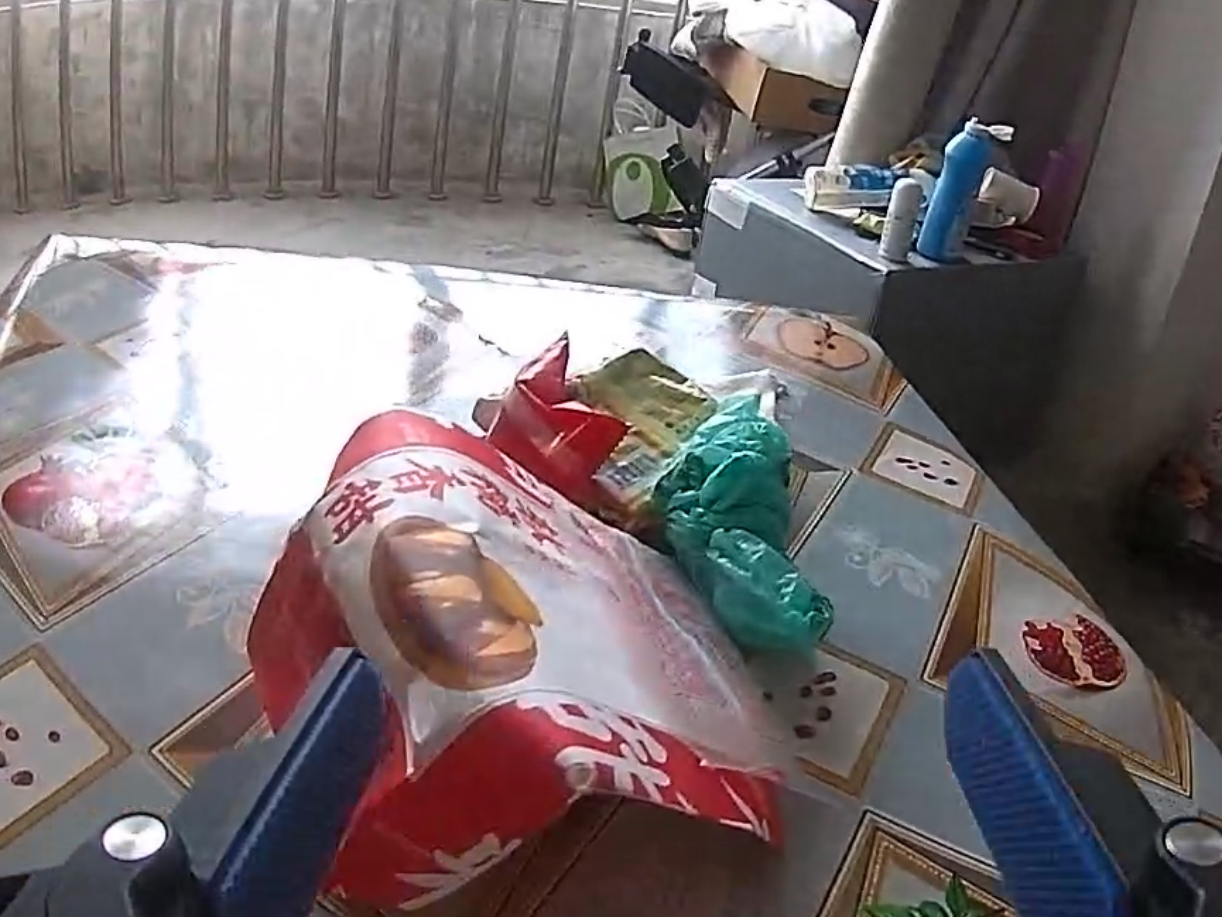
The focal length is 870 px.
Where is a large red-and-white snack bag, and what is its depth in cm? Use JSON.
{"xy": [547, 657], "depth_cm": 20.9}
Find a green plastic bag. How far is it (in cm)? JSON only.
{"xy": [719, 498], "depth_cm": 34.0}
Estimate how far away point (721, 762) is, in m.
0.230
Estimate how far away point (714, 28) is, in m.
1.639
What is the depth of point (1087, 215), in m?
1.406
